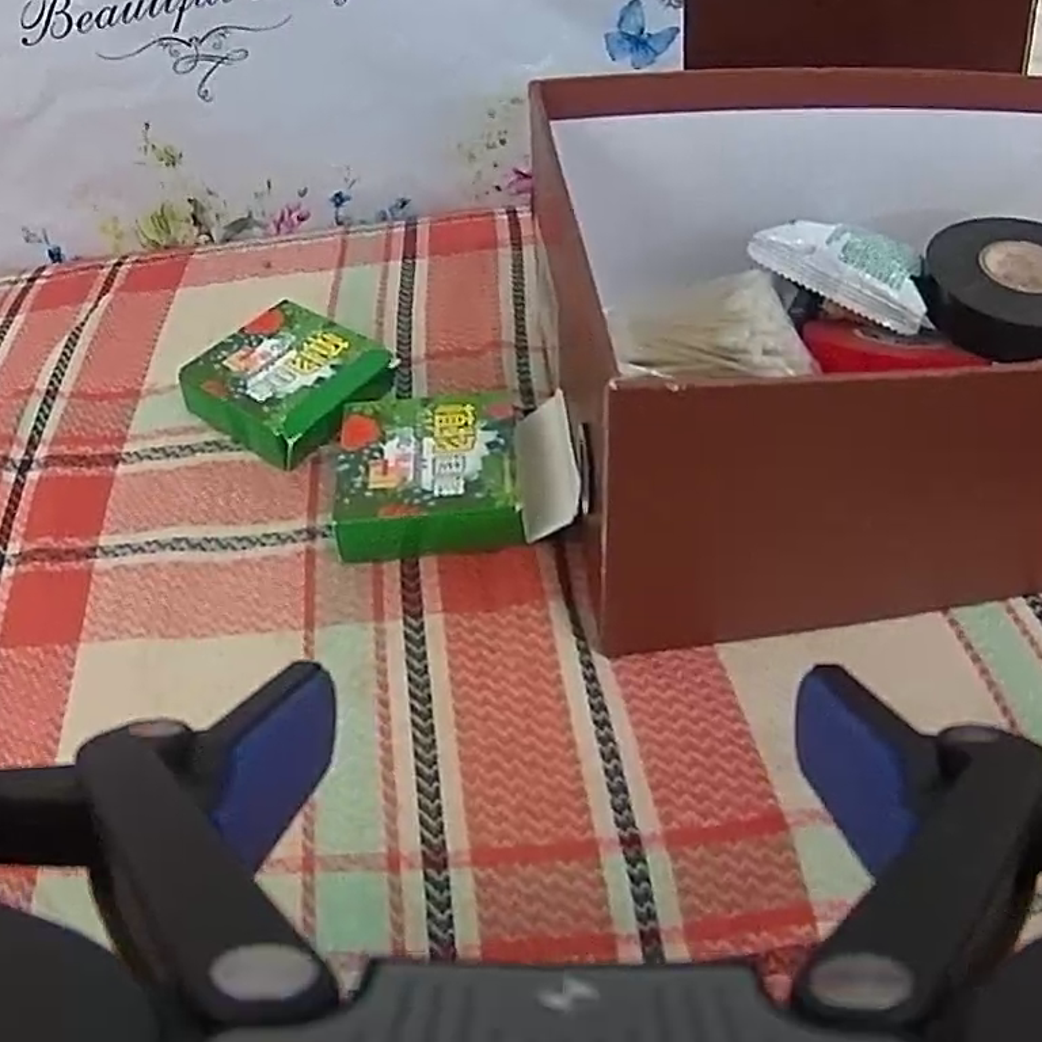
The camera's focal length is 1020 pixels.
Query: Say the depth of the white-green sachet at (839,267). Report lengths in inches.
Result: Somewhere near 13.9 inches.
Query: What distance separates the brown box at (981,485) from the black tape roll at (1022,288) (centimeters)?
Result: approx 10.8 centimeters
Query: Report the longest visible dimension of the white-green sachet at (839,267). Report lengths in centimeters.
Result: About 6.3 centimeters.
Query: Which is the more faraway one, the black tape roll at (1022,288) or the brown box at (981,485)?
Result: The black tape roll is the more distant one.
